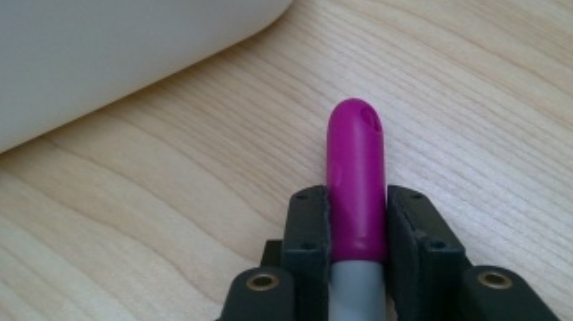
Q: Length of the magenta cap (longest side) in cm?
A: around 4 cm
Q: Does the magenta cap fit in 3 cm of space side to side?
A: yep
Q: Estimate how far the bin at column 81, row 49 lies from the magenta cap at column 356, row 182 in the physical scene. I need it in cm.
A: around 7 cm
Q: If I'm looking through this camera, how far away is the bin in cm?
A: around 9 cm
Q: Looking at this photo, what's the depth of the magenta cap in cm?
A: around 9 cm
